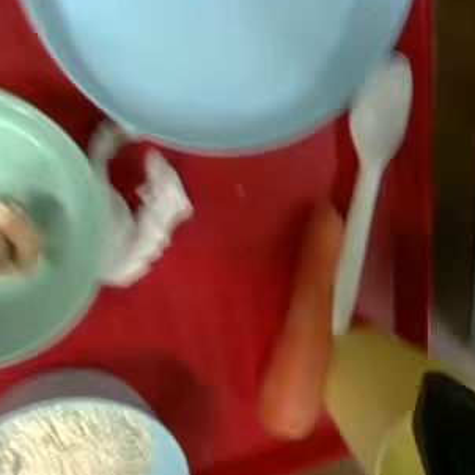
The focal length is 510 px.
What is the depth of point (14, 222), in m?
0.220
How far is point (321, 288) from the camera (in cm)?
28.3
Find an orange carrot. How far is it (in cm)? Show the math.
Location: (291, 397)
Edge pixels: (282, 436), (338, 213)
Size in the image = √((338 - 282)² + (436 - 213)²) = 230 px
Real size ≈ 12.7 cm
Distance = focal length × real size / size in the image = 510 × 12.7 / 230 = 28.2 cm
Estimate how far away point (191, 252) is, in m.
0.273
